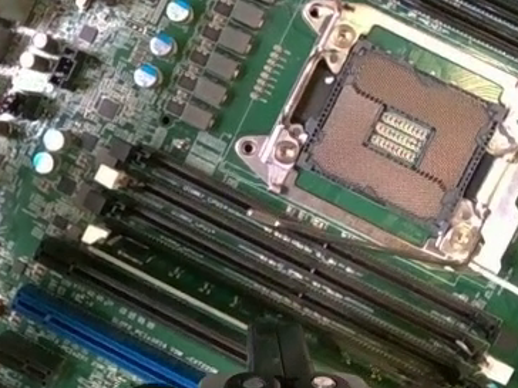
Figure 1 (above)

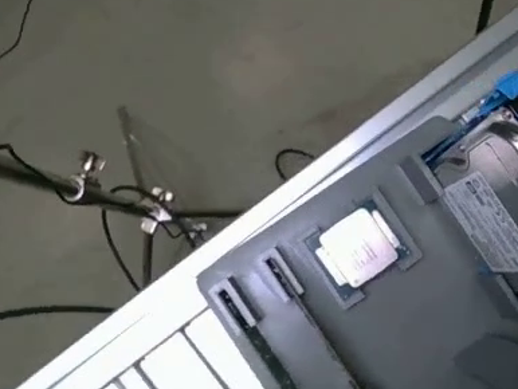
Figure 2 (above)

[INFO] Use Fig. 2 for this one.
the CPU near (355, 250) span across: 2 in
